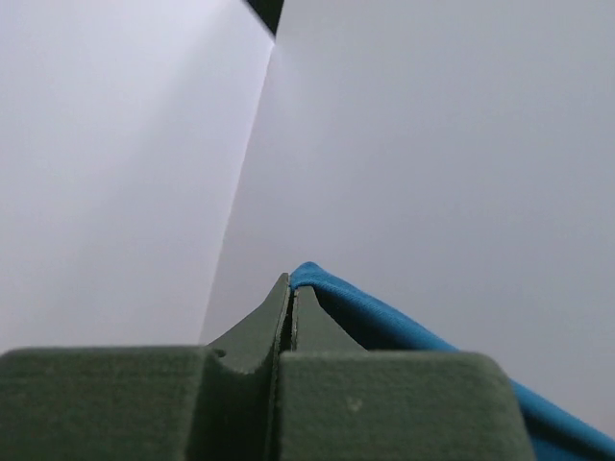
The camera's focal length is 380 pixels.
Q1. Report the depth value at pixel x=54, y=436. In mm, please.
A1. 29 mm

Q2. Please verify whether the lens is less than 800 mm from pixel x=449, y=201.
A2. yep

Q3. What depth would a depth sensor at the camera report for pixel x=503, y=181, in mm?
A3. 545 mm

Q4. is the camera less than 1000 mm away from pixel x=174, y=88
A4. yep

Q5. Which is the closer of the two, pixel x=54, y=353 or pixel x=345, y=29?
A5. pixel x=54, y=353

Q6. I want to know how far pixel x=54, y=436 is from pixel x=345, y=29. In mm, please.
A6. 796 mm

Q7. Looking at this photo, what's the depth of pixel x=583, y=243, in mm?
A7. 489 mm

